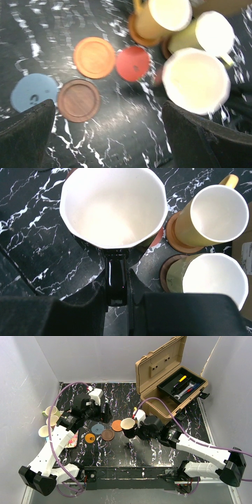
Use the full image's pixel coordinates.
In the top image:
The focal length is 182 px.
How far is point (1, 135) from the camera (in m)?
0.08
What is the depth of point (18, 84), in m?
0.35
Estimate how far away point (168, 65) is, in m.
0.23
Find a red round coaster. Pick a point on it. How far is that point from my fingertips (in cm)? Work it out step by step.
Where the fingertips would meet: at (108, 103), depth: about 14.9 cm
Red round coaster: at (132, 63), depth: about 41.4 cm
Ahead = object depth - fingertip depth = 41.4 - 14.9 = 26.5 cm
Right of the fingertips: about 5.2 cm
Down from the fingertips: about -5.8 cm
Total distance = sqrt(ahead^2 + right^2 + down^2) = sqrt(26.5^2 + 5.2^2 + (-5.8)^2) = 27.6 cm
